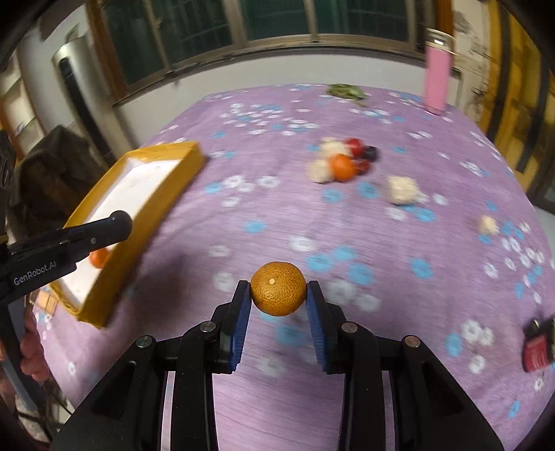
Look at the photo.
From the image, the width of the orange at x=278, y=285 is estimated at 30 millimeters.
